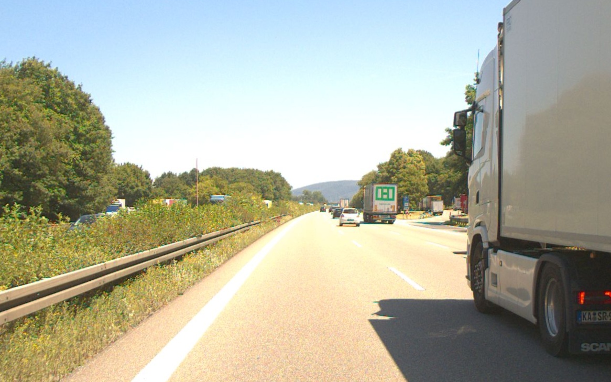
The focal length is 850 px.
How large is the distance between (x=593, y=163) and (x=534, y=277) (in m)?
2.31

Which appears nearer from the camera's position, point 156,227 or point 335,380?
point 335,380

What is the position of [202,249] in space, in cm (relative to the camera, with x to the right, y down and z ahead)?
(-278, 151, 2285)

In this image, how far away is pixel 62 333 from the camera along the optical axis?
915 cm

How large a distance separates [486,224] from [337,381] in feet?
19.4

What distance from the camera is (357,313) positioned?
40.5 feet

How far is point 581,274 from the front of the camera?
26.8ft

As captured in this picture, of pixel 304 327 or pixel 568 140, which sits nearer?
pixel 568 140

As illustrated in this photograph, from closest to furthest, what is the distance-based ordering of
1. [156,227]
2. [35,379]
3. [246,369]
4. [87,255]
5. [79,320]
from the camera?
[35,379]
[246,369]
[79,320]
[87,255]
[156,227]

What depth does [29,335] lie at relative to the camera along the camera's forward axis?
8147mm

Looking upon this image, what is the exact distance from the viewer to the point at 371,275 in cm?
1920

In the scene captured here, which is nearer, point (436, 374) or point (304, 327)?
point (436, 374)

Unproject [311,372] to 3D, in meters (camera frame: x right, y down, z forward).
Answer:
(0.05, 1.61, 7.86)

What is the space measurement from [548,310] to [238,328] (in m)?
3.83

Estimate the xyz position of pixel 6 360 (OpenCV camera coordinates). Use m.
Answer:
(-2.87, 1.55, 8.18)

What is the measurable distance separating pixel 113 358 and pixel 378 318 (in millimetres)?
4314

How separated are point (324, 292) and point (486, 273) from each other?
3.62m

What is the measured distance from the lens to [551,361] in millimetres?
8620

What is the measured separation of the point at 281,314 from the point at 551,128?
495cm

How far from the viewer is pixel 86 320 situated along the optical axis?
32.7 ft

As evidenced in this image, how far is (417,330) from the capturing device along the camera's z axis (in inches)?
415

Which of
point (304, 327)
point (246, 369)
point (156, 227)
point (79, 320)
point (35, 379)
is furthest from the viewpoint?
point (156, 227)

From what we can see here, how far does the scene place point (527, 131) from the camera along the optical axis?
9.86m
